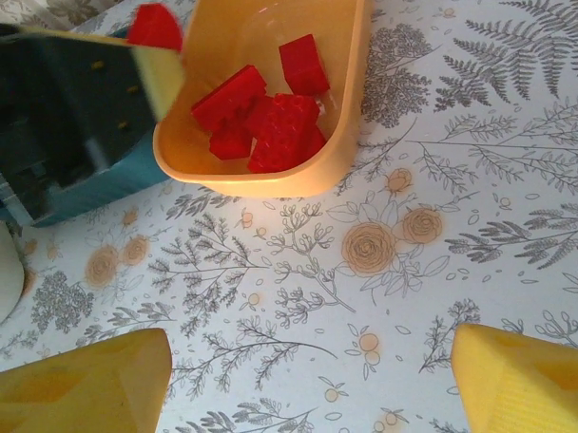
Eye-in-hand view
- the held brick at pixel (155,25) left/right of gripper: left
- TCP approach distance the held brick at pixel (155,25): 5 inches
